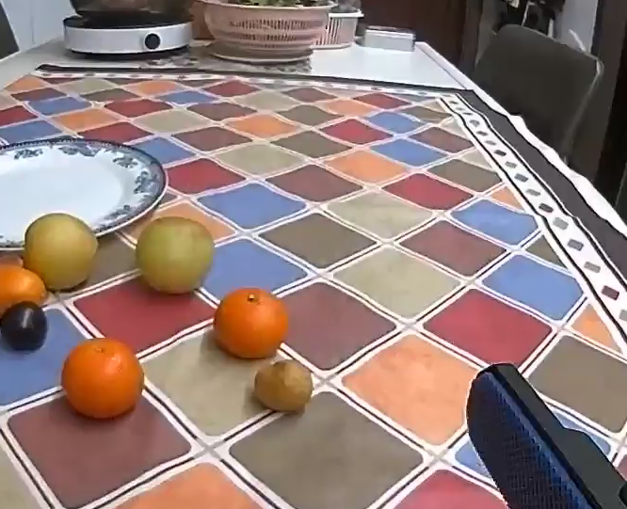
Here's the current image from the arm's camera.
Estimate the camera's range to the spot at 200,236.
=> 35.0 centimetres
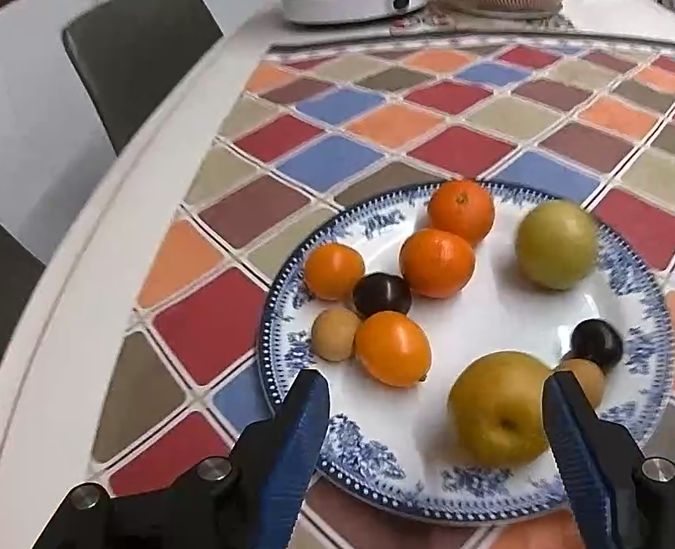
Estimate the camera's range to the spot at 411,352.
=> 20.6 centimetres
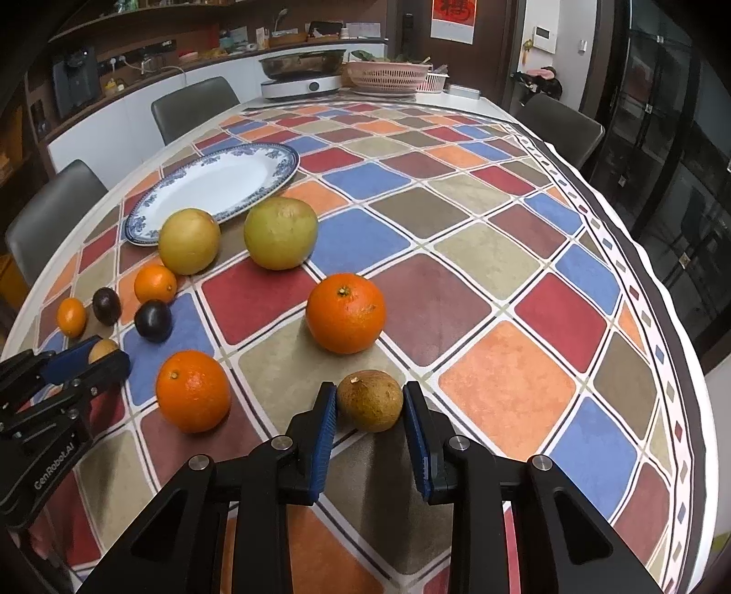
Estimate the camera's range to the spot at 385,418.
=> 10.4 centimetres
